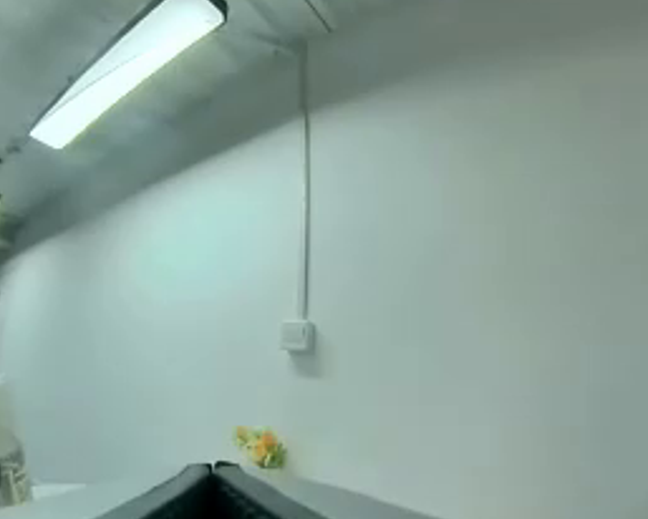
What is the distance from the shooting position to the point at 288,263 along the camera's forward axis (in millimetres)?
1274

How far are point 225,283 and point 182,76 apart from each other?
3.718ft

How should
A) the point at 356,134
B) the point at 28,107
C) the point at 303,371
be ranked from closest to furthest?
the point at 303,371
the point at 356,134
the point at 28,107

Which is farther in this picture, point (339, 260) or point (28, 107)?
point (28, 107)

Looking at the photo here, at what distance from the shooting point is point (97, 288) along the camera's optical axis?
1874 millimetres

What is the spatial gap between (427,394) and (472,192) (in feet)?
1.765

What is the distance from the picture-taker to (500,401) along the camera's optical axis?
2.792 ft

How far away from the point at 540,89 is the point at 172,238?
59.39 inches

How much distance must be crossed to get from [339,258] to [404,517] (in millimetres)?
1106

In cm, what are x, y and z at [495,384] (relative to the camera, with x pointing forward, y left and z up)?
(87.0, -40.2, -28.2)

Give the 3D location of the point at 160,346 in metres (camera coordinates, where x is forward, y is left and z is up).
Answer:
(1.451, 0.661, -0.366)

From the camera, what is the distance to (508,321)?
2.973ft

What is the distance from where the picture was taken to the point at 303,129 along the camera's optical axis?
57.04 inches

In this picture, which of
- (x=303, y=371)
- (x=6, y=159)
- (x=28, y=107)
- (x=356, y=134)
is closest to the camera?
(x=303, y=371)

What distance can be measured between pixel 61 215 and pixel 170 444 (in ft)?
7.303

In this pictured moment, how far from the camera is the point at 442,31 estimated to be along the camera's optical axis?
127.3cm

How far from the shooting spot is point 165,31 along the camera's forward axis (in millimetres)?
1059

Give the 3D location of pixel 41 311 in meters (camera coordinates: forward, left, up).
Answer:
(2.192, 1.952, -0.380)

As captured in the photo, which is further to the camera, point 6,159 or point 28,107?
point 6,159

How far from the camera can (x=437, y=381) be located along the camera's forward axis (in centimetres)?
93.5

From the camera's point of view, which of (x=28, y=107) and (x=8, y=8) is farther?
(x=28, y=107)

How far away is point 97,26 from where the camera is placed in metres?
1.354

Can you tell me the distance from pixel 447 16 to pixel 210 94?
1.213 m
